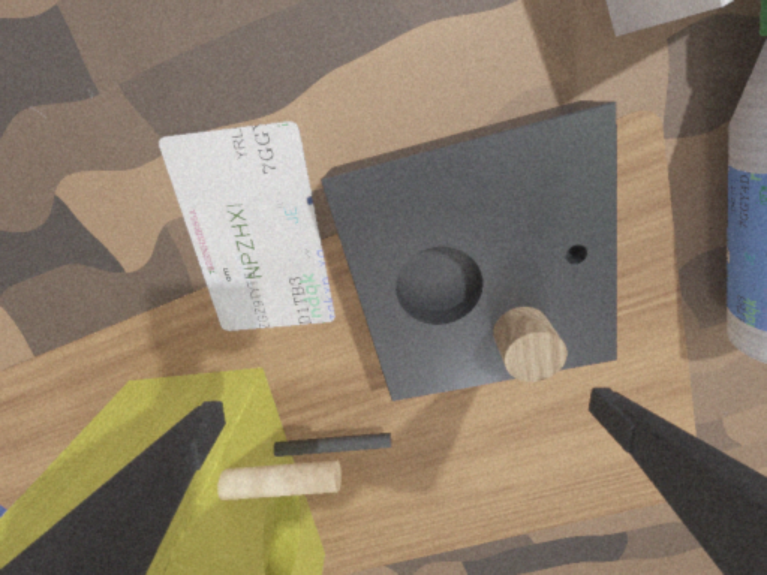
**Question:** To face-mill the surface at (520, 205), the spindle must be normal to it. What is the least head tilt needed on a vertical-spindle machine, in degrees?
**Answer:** 0°.

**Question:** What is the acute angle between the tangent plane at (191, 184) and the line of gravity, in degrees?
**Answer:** 90°.

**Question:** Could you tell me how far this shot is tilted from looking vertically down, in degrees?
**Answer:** 26°.

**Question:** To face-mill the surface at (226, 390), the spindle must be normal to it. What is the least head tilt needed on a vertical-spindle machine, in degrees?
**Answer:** 90°.

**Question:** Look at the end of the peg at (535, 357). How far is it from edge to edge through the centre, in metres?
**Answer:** 0.02 m.

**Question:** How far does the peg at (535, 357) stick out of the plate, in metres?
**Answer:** 0.02 m.

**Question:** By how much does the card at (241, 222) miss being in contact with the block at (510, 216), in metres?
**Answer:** 0.01 m.

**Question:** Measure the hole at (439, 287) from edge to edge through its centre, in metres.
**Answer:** 0.03 m.

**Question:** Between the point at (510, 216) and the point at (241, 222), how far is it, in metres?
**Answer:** 0.11 m.

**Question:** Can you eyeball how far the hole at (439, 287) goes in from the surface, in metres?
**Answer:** 0.01 m.

